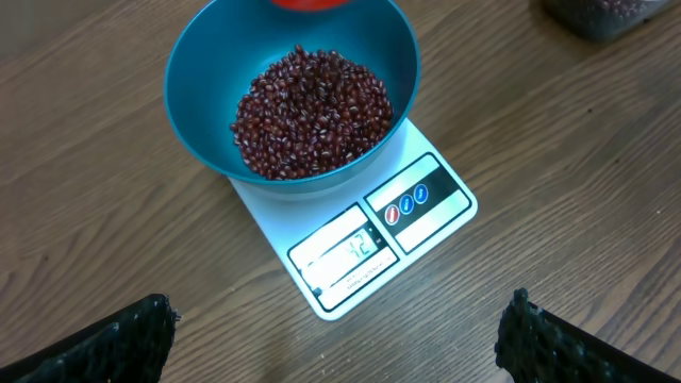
**Question:** Camera distance of the point at [148, 150]?
A) 18.7cm
B) 58.3cm
C) 33.0cm
**Answer:** C)

**Question:** What depth would a depth sensor at the camera report for the point at [42, 276]?
A) 13.6cm
B) 29.6cm
**Answer:** B)

**Question:** Say how far the point at [42, 276] is from the point at [378, 270].
A) 272.1cm
B) 128.9cm
C) 61.0cm
D) 28.9cm
**Answer:** D)

